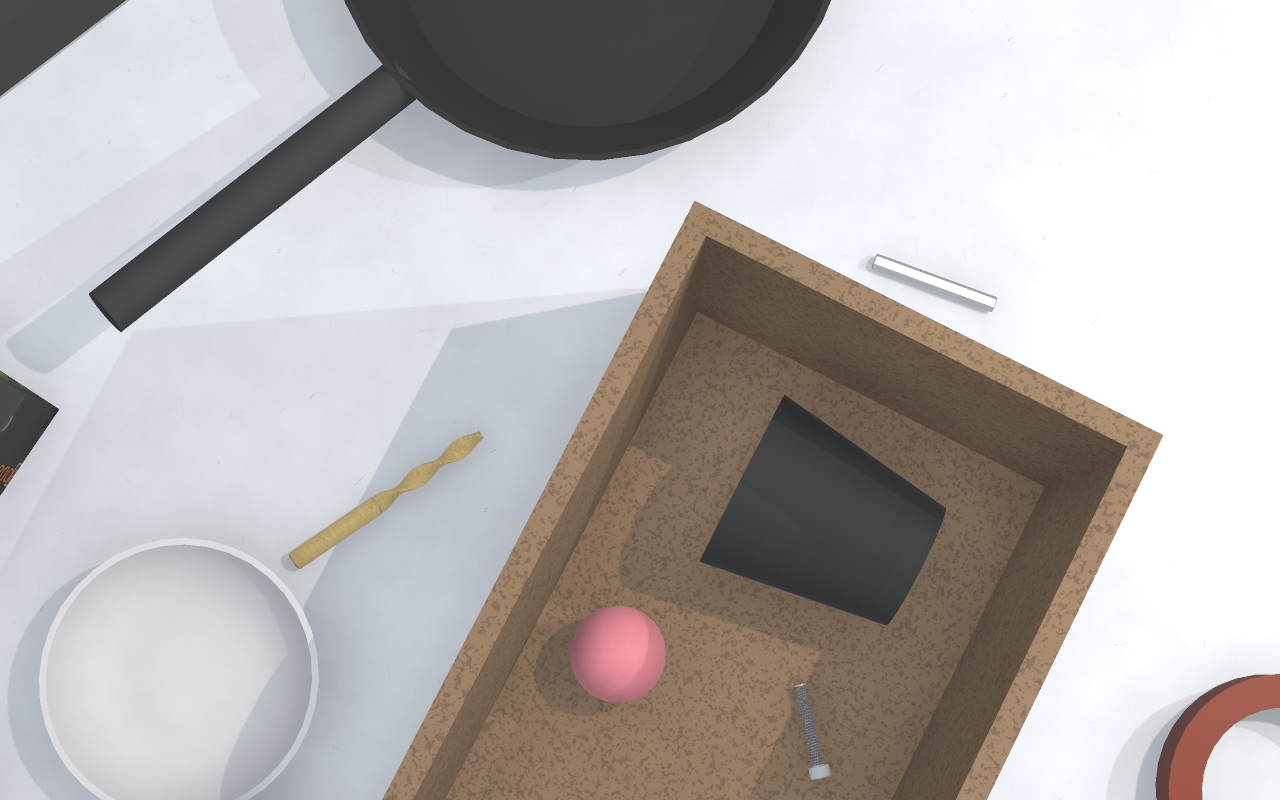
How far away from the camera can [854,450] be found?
2.906 feet

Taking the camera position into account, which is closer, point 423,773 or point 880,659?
point 423,773

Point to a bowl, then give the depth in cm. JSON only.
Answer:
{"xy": [178, 675], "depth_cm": 93.3}

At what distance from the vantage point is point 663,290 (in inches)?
30.96

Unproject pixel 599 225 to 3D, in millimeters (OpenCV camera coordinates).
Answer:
(-19, -82, 963)

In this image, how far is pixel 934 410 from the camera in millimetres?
898

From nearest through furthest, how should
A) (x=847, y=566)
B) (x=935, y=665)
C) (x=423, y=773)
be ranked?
(x=423, y=773)
(x=847, y=566)
(x=935, y=665)

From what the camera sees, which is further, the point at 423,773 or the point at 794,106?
the point at 794,106

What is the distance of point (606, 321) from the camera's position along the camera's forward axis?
3.141ft

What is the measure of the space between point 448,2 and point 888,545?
33.7 centimetres

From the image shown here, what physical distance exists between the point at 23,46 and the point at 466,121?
1139 mm

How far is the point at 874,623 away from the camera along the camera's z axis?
3.066 ft

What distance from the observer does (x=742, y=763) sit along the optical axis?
927 millimetres

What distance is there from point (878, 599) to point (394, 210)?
11.56 inches

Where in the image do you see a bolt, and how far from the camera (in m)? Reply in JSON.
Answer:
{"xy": [813, 744], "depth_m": 0.921}

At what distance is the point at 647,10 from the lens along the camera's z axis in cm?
97.3

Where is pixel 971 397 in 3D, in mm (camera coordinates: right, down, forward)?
(135, -1, 832)

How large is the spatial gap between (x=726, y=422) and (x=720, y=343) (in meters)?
0.037

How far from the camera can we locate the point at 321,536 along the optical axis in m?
0.936
